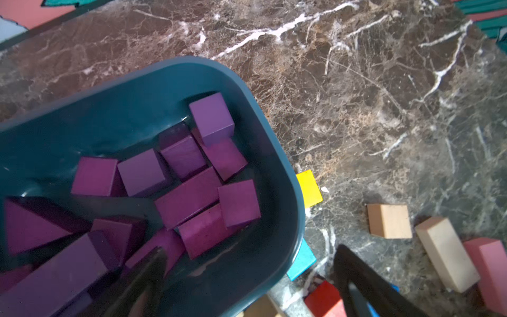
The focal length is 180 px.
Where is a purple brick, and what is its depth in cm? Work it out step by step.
Pixel: (210, 111)
Opposite edges: (197, 126), (229, 112)
Size in pixels = sqrt((229 - 197)**2 + (126 - 112)**2) = 35 px
True size ~ 2.9 cm
Distance from the camera = focal length * true size / size in pixels = 180 * 2.9 / 35 = 14.9 cm
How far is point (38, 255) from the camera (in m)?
0.14
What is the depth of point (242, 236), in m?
0.17
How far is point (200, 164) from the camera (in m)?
0.17
